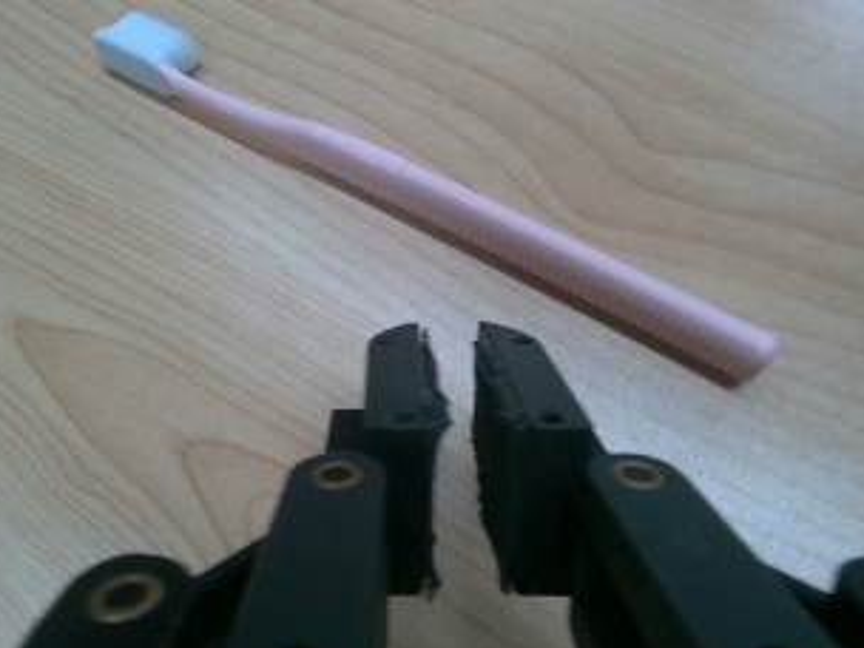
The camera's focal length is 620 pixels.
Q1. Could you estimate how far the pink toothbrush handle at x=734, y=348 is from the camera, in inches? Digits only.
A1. 4.8

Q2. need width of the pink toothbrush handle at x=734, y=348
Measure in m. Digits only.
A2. 0.010

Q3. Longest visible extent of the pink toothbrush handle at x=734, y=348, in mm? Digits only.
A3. 142

